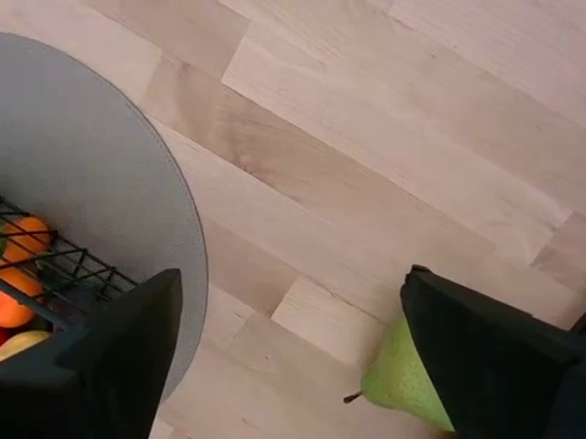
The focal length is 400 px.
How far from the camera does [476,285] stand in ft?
1.016

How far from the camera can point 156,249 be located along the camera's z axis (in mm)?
320

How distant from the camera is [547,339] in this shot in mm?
69

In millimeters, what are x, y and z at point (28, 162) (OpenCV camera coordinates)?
(-222, -48, 312)

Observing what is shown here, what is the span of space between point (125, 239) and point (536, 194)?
31.9cm

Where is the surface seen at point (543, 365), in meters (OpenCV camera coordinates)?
(0.039, 0.023, 0.064)

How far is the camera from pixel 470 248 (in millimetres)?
304

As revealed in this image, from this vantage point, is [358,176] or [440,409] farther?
[358,176]

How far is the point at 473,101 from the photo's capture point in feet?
0.931

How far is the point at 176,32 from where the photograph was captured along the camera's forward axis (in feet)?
0.934

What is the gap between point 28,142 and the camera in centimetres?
30.9

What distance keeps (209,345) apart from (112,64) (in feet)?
0.796

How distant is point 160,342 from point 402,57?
0.864 ft

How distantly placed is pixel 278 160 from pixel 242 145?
3.0 cm

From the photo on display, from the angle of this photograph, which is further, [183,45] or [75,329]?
[183,45]

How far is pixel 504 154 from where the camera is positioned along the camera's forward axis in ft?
0.950

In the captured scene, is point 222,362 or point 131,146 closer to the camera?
point 131,146

